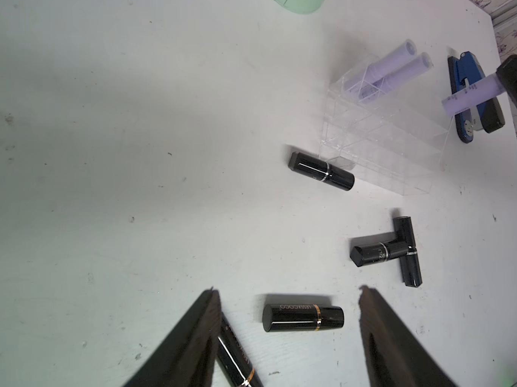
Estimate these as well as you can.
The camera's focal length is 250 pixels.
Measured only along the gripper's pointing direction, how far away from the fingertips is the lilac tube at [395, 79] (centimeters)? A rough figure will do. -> Roughly 20 cm
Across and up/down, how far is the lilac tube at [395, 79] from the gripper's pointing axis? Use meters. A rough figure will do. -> Right: 0.11 m / up: 0.04 m
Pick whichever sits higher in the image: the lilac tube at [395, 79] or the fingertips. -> The lilac tube at [395, 79]
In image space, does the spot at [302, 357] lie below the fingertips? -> Yes
